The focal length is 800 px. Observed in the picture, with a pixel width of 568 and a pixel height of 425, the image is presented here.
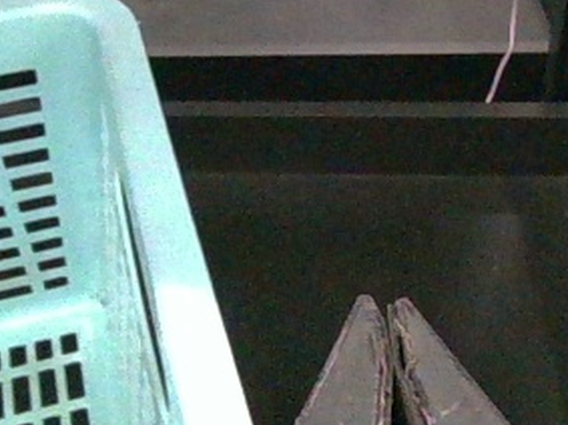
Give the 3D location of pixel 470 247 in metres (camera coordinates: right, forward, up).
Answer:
(0.168, 0.716, -0.031)

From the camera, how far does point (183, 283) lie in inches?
9.62

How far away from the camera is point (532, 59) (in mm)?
830

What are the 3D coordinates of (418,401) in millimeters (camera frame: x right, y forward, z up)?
(13, 79, -18)

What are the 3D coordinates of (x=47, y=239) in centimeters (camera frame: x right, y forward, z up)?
(-12.5, 43.1, -1.4)

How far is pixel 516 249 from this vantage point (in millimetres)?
711

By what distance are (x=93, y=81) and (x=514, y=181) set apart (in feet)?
1.73

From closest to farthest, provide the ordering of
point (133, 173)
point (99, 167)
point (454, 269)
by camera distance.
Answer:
point (133, 173) → point (99, 167) → point (454, 269)

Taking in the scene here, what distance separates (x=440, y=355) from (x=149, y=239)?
0.590 ft

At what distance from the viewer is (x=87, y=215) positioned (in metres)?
0.43

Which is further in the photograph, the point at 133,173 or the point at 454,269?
the point at 454,269

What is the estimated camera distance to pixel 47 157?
39.9cm

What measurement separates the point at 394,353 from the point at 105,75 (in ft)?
0.86

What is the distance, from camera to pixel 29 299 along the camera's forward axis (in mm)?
458

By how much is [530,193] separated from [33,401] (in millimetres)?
517

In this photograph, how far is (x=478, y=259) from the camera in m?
0.70

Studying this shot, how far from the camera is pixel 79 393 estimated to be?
0.44m

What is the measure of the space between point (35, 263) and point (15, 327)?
4.4 centimetres

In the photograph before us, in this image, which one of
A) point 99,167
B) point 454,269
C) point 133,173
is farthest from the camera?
point 454,269

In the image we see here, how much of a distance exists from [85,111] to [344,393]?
0.33 metres

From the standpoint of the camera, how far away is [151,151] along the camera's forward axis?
0.28 meters

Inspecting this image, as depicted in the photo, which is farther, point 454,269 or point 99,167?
point 454,269
